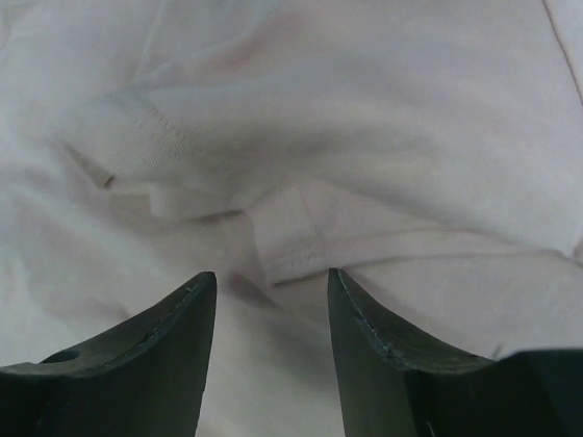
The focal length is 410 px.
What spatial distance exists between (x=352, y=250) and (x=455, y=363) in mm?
91

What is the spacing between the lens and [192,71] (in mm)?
165

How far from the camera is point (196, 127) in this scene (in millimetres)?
151

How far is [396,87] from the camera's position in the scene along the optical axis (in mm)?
148

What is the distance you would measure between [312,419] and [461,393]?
145mm

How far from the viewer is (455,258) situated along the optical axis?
151 mm

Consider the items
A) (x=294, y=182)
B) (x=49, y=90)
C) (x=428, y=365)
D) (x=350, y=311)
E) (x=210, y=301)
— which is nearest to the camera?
(x=428, y=365)

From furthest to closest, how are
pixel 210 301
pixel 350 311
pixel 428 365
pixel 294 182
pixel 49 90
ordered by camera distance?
1. pixel 49 90
2. pixel 294 182
3. pixel 210 301
4. pixel 350 311
5. pixel 428 365

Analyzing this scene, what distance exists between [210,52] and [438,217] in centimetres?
10.8

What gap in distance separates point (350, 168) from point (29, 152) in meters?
0.163

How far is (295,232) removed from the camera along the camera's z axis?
0.162 meters

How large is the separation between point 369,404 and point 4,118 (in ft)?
0.734

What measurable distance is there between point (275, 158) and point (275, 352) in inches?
3.23

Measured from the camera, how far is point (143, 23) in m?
0.180

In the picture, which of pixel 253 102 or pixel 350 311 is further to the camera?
pixel 253 102

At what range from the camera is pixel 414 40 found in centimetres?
14.9

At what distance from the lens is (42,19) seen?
0.196 m

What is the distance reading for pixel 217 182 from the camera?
160 millimetres

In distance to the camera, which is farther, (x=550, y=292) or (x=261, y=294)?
(x=261, y=294)

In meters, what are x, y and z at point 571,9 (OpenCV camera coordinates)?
(0.091, -0.068, 0.136)

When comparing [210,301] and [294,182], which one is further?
[294,182]

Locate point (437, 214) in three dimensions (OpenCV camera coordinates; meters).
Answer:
(0.053, -0.001, 0.149)

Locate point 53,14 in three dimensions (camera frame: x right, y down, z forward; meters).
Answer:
(-0.113, -0.097, 0.193)
